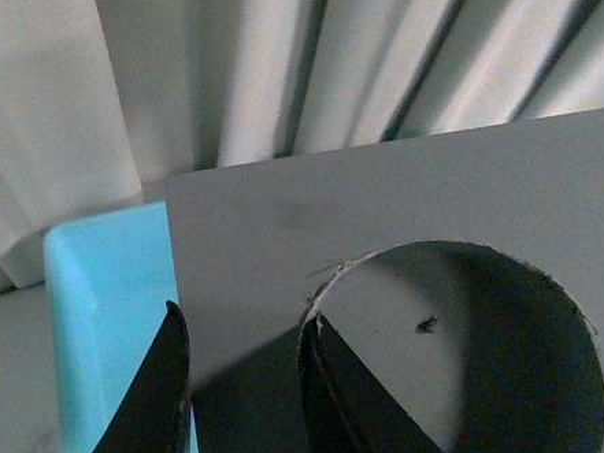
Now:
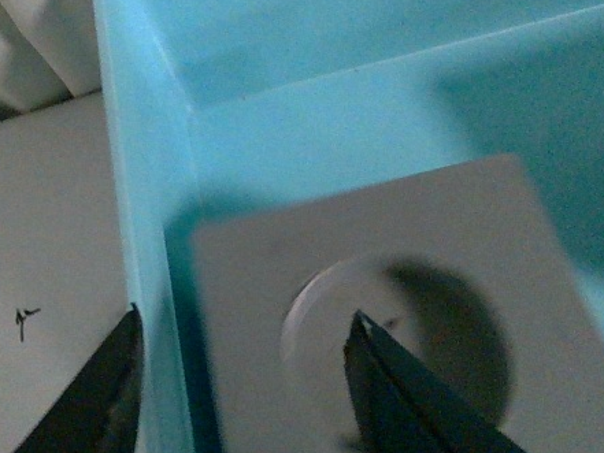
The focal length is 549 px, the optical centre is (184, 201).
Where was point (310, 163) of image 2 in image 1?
hidden
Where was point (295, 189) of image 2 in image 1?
hidden
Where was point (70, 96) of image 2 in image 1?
[15, 288]
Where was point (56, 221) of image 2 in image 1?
[0, 375]
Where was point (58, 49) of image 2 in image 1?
[13, 266]
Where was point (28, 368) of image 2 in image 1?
out of view
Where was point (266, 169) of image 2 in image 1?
[139, 342]
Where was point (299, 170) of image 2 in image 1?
hidden
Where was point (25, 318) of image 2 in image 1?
out of view
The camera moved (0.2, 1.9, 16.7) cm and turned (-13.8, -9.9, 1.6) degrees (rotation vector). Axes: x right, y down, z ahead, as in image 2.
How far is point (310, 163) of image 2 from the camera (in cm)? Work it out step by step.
Same point in image 1: hidden, so can't triangulate
Depth by eye: about 24.8 cm
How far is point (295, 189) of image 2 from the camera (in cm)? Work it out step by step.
Same point in image 1: hidden, so can't triangulate
Depth by eye: about 24.4 cm
